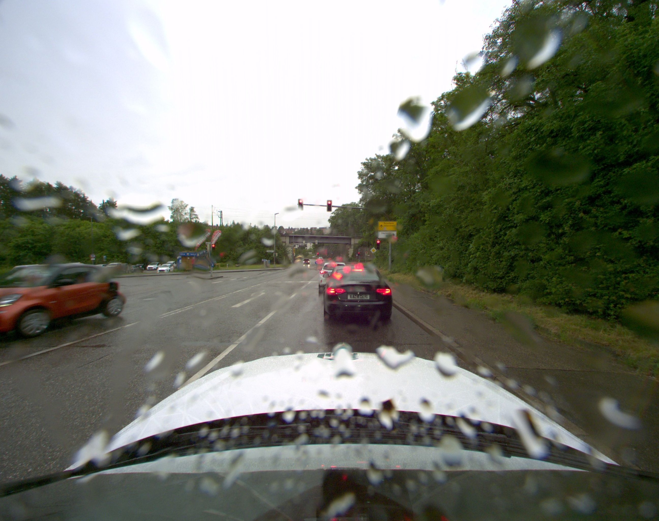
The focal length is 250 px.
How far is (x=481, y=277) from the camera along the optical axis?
875 cm

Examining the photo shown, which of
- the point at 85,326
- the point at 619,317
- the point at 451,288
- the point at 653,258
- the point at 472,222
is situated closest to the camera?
the point at 653,258

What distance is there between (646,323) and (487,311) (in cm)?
282

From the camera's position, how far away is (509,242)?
729cm

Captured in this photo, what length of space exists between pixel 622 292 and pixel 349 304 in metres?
5.00

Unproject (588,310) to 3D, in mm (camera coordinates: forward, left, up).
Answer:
(5406, -5580, -1111)

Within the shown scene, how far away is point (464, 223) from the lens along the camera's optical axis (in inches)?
402

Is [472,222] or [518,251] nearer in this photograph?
[518,251]

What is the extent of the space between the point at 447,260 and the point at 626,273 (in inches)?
290

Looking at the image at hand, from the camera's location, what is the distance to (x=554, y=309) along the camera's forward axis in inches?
228

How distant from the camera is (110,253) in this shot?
5445cm

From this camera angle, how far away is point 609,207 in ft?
15.3

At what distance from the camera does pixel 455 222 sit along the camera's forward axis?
10858 millimetres

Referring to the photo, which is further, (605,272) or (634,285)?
(605,272)

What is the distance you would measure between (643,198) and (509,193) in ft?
11.5

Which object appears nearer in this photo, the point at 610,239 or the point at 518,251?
the point at 610,239

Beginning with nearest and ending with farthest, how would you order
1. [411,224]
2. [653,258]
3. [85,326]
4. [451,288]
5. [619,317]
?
[653,258]
[619,317]
[85,326]
[451,288]
[411,224]

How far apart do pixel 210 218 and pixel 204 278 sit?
224 inches

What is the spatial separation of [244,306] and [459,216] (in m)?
9.49

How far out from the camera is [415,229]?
77.9 ft

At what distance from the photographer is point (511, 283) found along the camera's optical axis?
7.53 metres

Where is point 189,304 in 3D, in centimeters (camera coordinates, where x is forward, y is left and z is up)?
(886, 518, -161)

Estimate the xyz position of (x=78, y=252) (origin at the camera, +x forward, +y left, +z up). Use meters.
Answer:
(51.94, 53.91, 1.31)
